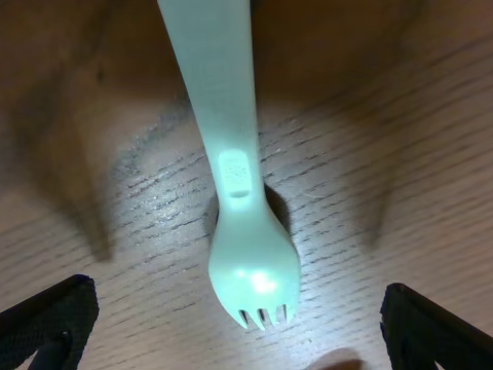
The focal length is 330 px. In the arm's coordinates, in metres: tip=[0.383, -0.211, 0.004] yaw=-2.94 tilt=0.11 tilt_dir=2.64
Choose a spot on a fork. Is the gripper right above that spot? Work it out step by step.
Fork: pixel (254, 257)
Spot straight below the gripper: (234, 296)
Gap right in the image ≈ 0.006 m
Gap up in the image ≈ 0.014 m
Image right, in the arm's axes = (cos(yaw), sin(yaw)) = (cos(-2.94), sin(-2.94)) = (-0.980, -0.200)
Image up, in the arm's axes = (-sin(yaw), cos(yaw)) = (0.200, -0.980)
Move = gap right · image right + gap up · image up = 0.006 · (-0.980, -0.200) + 0.014 · (0.200, -0.980) = (-0.003, -0.015) m
New position = tip + move = (0.383, -0.211) + (-0.003, -0.015) = (0.380, -0.226) m
Distance to move = √((-0.003)² + (-0.015)²) = 0.015 m
Lined up (within 0.02 m)? 0.015 < 0.02, so yes
